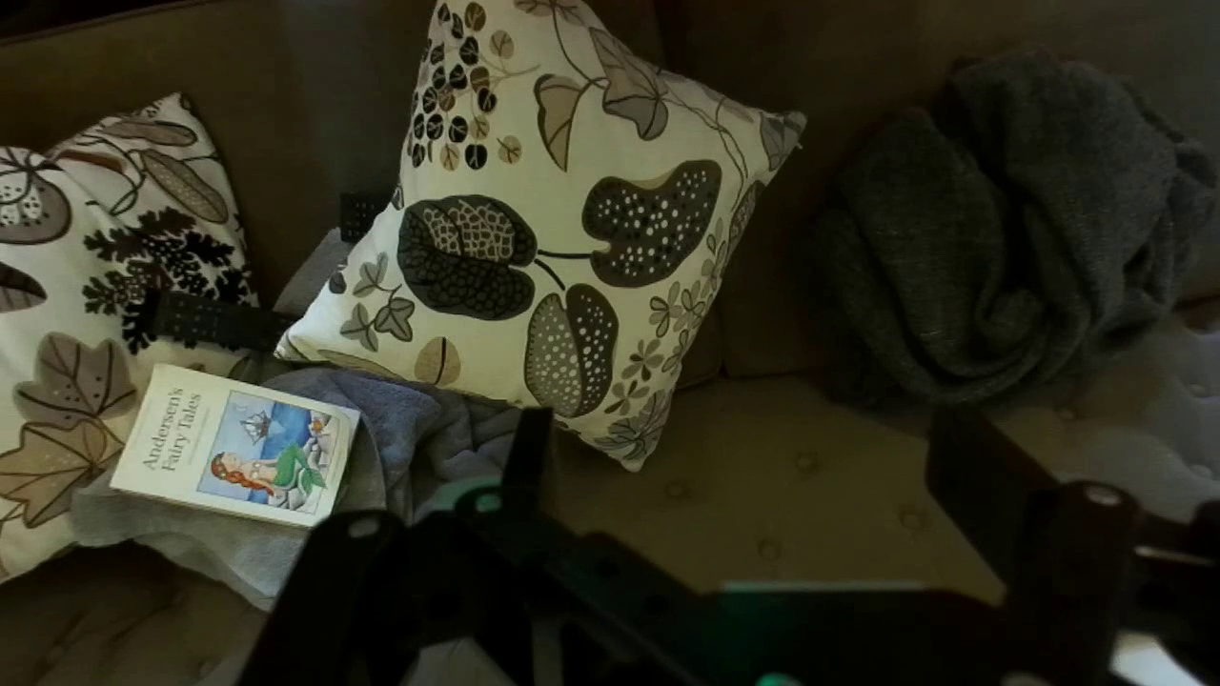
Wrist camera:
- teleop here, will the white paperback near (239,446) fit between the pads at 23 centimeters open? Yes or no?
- yes
